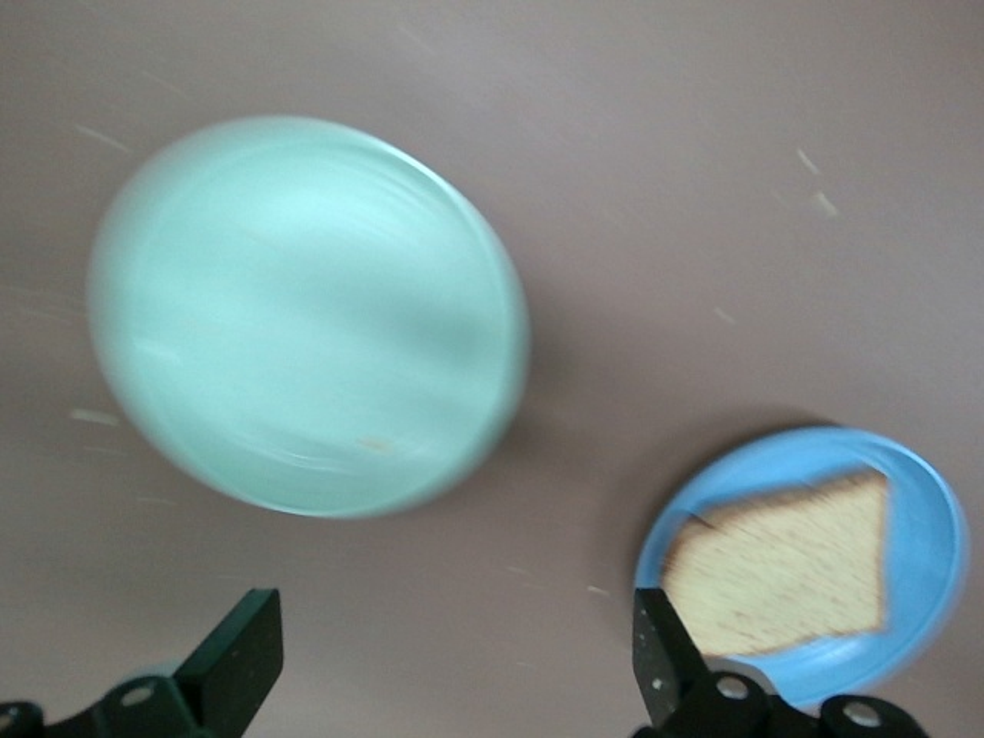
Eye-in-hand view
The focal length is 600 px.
Question: Can you tell me whether the slice or the blue plate at (927, 546) is closer to the gripper's fingertips?
A: the blue plate
B: the slice
Answer: B

Question: vertically in the picture, does the mint-green plate at (309, 311) go down or up to reach the blue plate at (927, 546)?
A: down
B: up
Answer: A

Question: Please say whether the slice appears left or right of the mint-green plate at (309, 311) in the photo.
A: right
B: left
Answer: A

